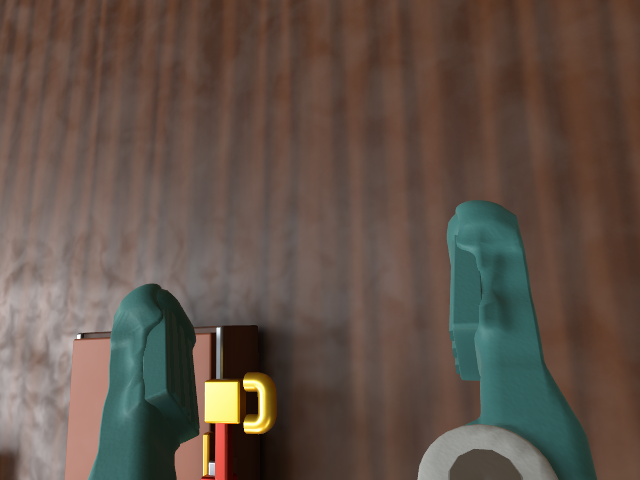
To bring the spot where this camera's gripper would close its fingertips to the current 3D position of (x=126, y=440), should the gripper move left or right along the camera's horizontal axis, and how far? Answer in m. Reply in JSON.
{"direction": "left", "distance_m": 0.034}

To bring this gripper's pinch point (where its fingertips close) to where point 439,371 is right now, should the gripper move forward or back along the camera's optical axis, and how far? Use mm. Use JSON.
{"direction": "forward", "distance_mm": 215}

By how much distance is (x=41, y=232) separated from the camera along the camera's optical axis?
0.518 meters

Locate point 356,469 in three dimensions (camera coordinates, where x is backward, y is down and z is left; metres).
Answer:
(-0.347, 0.178, -0.028)

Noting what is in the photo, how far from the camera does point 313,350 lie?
376 millimetres

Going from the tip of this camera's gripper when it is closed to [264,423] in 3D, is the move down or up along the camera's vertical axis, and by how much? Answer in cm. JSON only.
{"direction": "down", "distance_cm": 10.5}

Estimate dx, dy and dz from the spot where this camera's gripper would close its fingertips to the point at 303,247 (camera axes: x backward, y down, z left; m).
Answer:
(-0.272, -0.003, 0.013)

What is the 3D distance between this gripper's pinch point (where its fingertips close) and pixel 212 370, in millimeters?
242

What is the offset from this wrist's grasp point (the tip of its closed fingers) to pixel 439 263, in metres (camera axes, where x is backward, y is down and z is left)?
(-0.228, 0.009, -0.096)

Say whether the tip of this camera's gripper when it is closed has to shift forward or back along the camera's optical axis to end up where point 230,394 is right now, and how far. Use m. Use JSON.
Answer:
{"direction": "forward", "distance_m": 0.175}

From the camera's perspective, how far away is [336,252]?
0.383 metres

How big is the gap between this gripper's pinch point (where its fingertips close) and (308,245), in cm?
27.1

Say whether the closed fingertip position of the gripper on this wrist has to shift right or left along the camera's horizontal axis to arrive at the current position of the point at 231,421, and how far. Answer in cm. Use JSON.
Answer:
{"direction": "left", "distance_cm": 5.6}

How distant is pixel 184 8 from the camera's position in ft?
1.628

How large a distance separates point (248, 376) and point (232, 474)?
73 millimetres

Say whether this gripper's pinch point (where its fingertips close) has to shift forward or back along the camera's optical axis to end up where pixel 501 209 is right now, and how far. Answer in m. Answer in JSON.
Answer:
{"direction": "back", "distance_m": 0.019}

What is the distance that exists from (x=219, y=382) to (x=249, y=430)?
0.039 metres

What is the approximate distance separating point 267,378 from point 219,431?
56mm

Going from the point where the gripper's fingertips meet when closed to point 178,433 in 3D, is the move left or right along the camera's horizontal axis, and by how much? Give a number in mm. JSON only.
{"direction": "left", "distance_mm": 28}

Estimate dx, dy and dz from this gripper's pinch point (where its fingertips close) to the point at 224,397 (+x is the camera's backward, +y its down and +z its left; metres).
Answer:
(-0.176, 0.096, 0.062)
